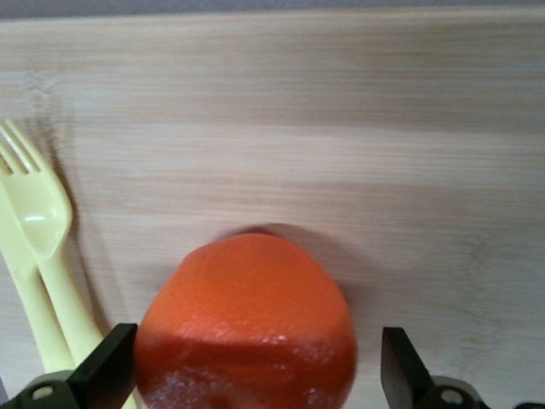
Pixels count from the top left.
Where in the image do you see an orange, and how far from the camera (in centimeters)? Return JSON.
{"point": [247, 342], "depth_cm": 12.0}
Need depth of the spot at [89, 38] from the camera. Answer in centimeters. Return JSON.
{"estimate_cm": 14.2}
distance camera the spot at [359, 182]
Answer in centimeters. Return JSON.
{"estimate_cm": 14.3}
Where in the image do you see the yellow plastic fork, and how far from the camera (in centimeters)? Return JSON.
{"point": [34, 242], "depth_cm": 17.2}
